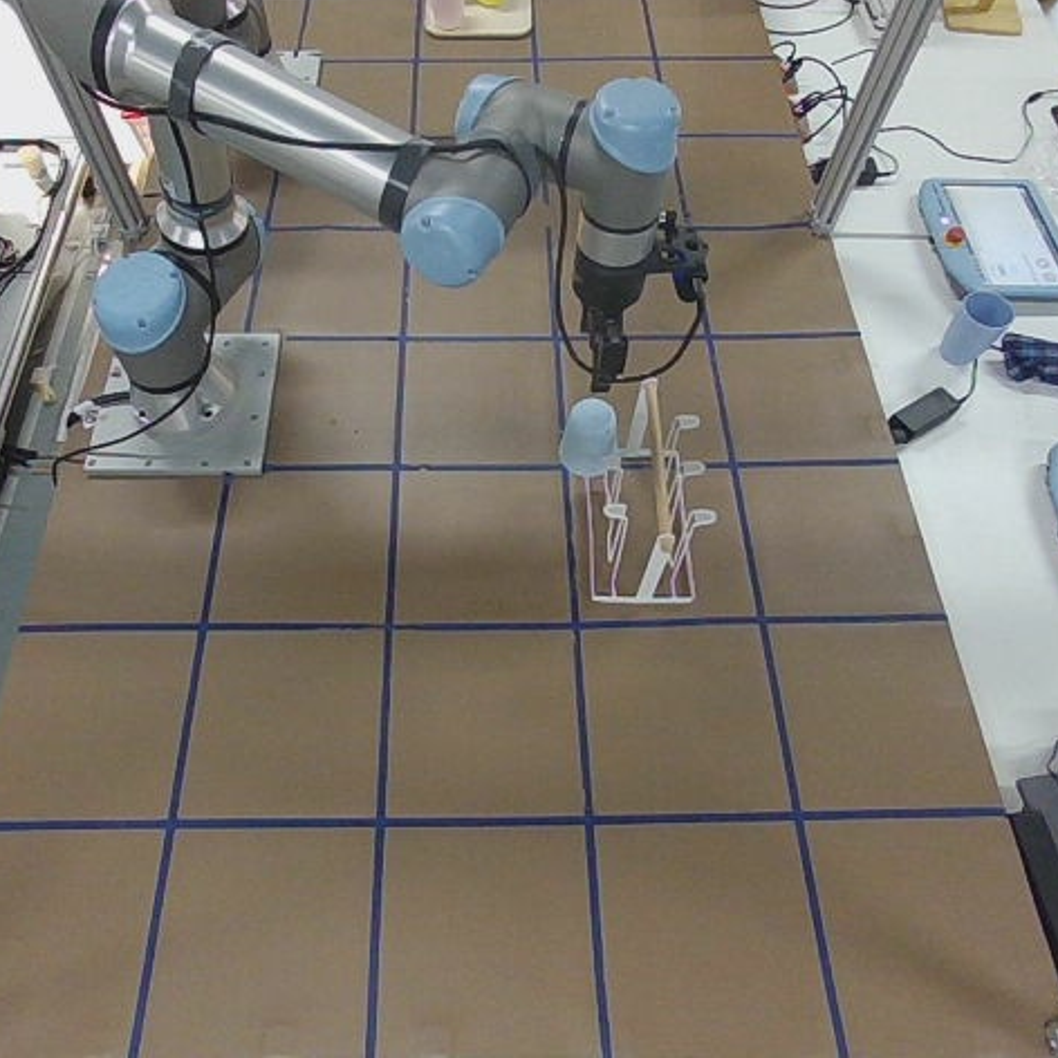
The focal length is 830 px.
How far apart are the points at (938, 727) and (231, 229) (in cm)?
107.0
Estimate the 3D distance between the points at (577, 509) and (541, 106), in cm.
56.3
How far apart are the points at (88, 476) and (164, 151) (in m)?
0.47
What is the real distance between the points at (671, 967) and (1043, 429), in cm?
101.0
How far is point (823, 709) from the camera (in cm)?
100.3
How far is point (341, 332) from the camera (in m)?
1.31
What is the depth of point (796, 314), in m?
1.32
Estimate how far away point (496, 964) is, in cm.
87.5
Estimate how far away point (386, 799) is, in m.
0.96
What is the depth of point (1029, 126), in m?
1.67
